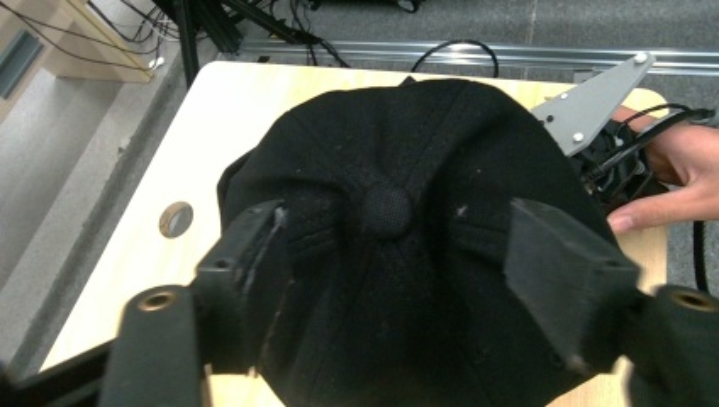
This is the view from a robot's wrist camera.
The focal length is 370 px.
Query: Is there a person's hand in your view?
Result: Yes, on the right side.
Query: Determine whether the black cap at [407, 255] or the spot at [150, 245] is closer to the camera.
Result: black cap at [407, 255]
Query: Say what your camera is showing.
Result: A black cap sits on a light wooden table between your two dark gripper fingers, with someone's hand holding a device at the right.
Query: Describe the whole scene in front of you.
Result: You are looking down at a black cap on a light wooden tabletop, with your gripper's dark fingers on either side of it. On the right, a hand holds a black device with cables and a grey, flat pointed part. Beyond the table there is a grey floor with black cables and a metal rail.
